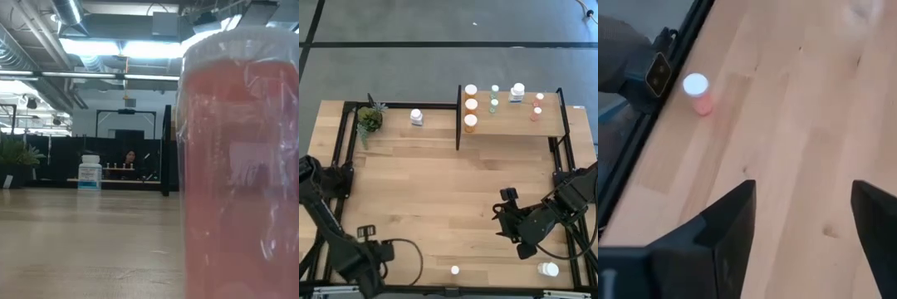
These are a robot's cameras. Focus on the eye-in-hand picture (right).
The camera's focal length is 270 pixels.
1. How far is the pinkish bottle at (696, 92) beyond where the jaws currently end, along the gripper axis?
The axial distance from the jaws to the pinkish bottle at (696, 92) is 197 millimeters.
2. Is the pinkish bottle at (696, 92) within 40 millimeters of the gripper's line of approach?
No.
